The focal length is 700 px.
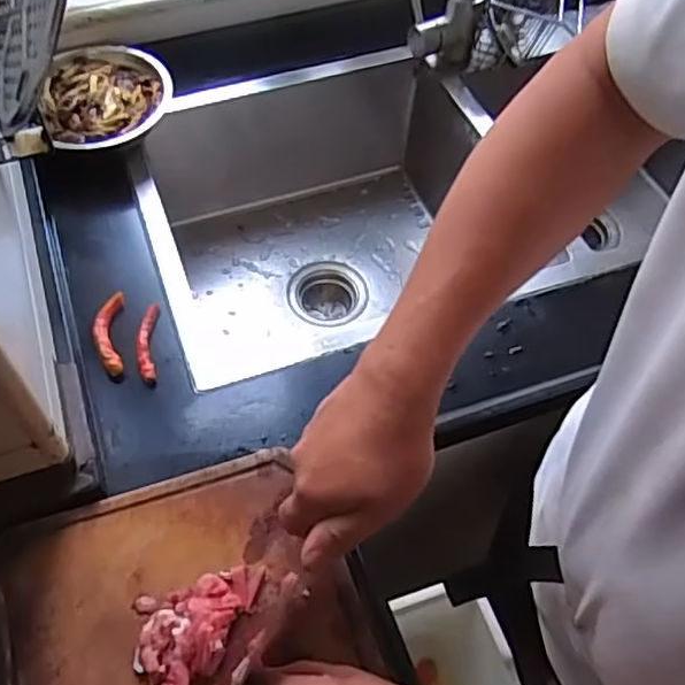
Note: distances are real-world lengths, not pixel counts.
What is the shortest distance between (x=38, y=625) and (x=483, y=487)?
58.2cm

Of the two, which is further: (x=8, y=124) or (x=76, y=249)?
(x=76, y=249)

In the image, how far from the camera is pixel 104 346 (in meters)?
0.647

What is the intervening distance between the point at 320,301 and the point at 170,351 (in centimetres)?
37.2

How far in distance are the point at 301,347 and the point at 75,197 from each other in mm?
332

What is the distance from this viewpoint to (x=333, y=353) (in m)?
0.673

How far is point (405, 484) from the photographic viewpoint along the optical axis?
434 mm

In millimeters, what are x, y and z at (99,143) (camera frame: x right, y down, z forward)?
(-266, -218, 743)

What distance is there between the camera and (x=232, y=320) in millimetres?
931

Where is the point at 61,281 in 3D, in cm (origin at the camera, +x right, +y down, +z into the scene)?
(-27.6, -6.0, 66.8)

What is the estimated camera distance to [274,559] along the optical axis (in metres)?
0.549

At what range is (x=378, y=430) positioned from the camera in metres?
0.432

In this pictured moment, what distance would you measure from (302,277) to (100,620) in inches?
22.05

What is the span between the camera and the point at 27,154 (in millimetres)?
578

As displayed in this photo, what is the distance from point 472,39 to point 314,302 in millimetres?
400

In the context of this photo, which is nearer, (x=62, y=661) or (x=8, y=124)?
(x=62, y=661)

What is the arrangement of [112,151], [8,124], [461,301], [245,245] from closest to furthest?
1. [461,301]
2. [8,124]
3. [112,151]
4. [245,245]

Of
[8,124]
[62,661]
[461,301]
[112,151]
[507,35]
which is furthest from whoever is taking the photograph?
[507,35]

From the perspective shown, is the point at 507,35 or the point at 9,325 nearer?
the point at 9,325

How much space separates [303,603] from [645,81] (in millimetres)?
409

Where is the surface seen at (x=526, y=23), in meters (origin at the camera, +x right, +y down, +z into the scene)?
(0.229, -0.400, 0.892)

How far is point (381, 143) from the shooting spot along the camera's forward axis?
101.5 cm

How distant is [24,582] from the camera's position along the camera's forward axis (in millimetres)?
522
